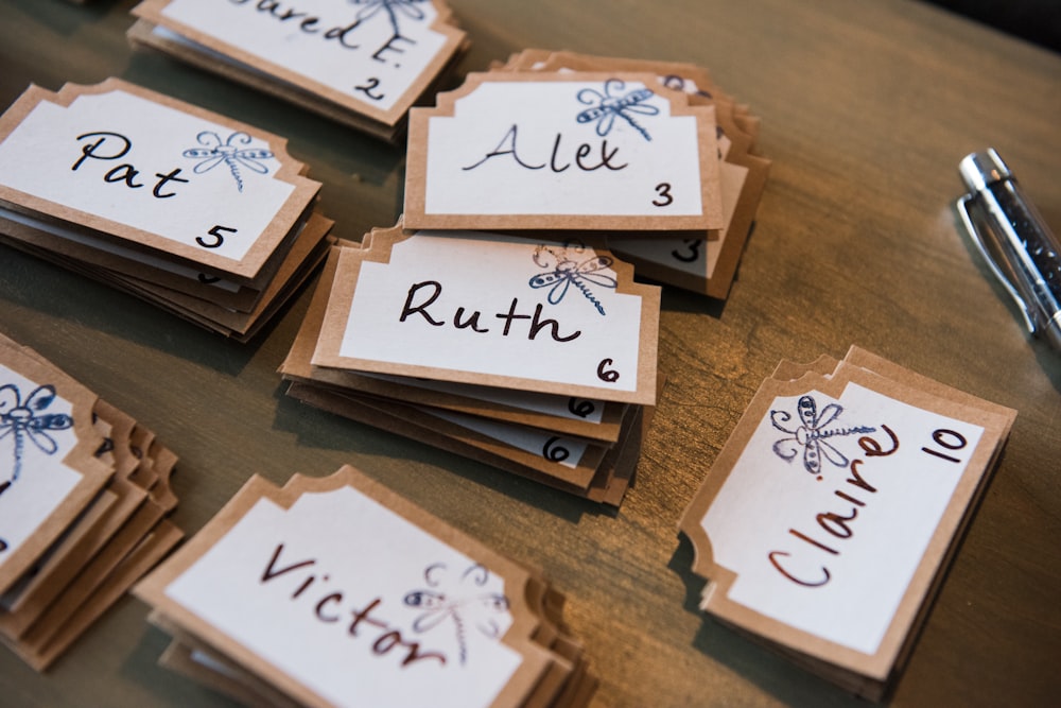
The stack of place card at (x=487, y=351) — how long is it? Use centimetres.
Answer: around 9 cm
Let me know the depth of the stack of place card at (x=487, y=351). Use centimetres.
Answer: around 38 cm
